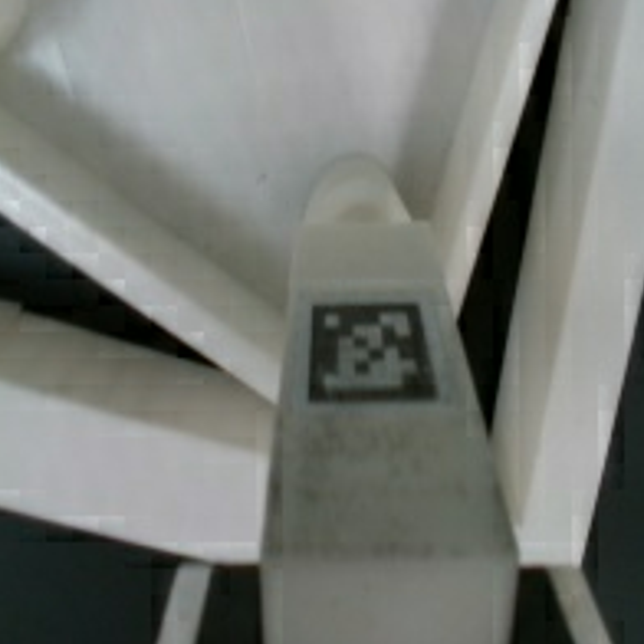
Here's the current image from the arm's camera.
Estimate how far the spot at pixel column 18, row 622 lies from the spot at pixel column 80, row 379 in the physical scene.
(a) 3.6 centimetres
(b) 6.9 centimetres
b
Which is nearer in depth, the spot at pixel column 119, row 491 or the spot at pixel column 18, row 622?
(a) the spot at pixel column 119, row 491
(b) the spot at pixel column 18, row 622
a
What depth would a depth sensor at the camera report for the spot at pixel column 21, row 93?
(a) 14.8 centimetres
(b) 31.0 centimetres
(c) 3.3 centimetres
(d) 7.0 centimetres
a
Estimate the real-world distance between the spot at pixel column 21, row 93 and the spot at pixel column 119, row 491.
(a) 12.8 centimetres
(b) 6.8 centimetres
b
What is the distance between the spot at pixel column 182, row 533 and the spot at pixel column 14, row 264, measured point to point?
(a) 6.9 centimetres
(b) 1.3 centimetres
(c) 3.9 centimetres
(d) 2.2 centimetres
a
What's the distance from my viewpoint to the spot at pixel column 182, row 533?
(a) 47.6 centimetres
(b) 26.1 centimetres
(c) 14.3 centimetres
c
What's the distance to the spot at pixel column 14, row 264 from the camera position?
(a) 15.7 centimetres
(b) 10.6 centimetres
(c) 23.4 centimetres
a
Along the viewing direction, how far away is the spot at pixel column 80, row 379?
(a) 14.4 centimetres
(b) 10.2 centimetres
a
